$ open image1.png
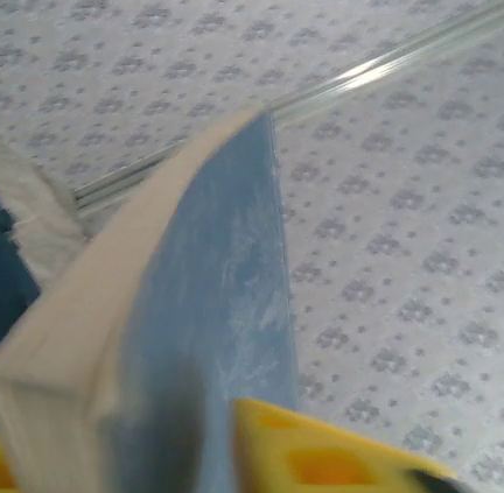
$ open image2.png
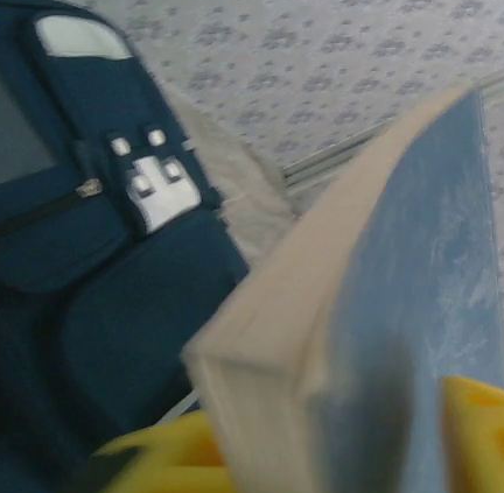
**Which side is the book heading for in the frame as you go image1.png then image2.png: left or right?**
Right.

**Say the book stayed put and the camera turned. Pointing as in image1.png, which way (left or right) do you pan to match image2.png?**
Left.

